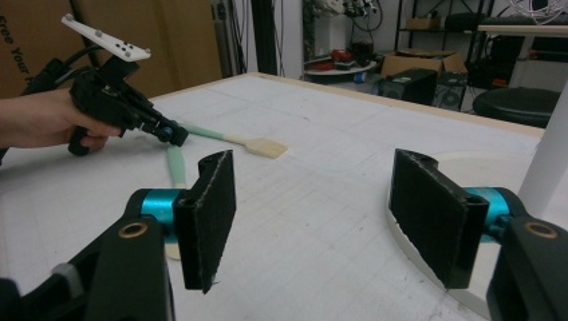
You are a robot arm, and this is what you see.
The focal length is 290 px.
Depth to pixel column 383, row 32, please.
321.7 centimetres
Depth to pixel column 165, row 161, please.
36.5 centimetres
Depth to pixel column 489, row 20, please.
136.3 centimetres
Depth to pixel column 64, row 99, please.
33.7 centimetres
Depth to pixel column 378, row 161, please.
33.1 centimetres
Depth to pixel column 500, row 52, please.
238.1 centimetres
